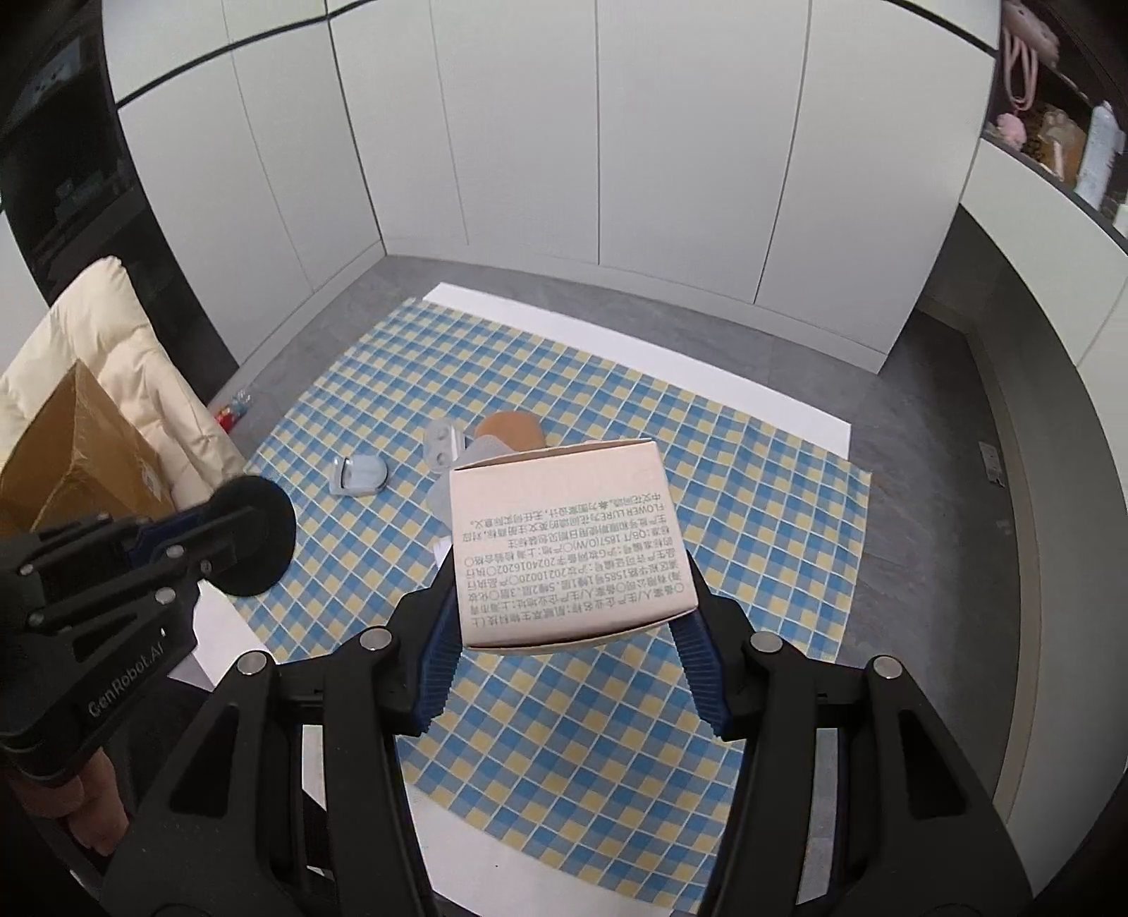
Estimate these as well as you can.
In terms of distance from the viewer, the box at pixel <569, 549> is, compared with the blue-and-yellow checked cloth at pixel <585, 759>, closer.
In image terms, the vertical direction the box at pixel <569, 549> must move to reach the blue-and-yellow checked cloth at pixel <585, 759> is down.
